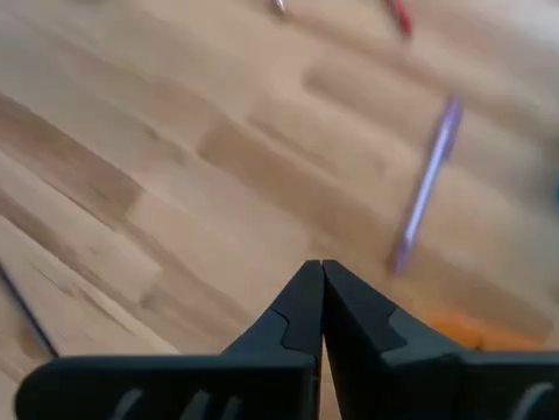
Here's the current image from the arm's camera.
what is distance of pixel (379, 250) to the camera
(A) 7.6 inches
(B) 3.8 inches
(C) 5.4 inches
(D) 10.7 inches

D

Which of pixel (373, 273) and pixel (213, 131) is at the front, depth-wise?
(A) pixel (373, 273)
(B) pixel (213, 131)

A

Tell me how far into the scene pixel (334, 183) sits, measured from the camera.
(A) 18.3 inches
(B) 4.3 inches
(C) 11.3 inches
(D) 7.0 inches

C

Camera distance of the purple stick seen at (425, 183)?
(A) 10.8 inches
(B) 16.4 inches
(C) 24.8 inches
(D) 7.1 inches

A

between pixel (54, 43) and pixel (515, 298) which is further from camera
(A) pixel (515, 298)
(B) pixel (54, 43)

B

